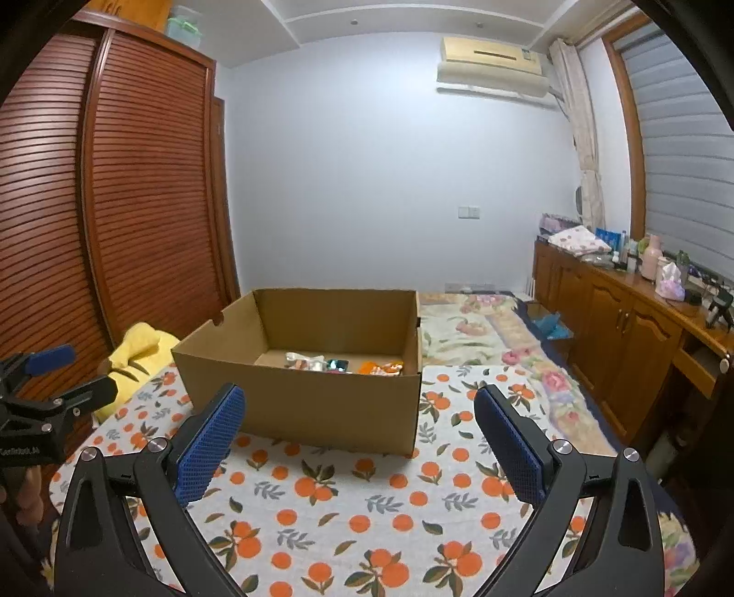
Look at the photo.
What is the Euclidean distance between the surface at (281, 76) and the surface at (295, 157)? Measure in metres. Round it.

about 0.78 metres

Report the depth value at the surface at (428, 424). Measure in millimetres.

about 338 millimetres

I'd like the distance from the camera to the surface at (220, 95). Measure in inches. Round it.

about 70 inches

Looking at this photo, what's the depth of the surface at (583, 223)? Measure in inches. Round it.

about 57 inches

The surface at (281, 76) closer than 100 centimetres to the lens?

no

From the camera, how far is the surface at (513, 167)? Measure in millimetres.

about 1745 millimetres

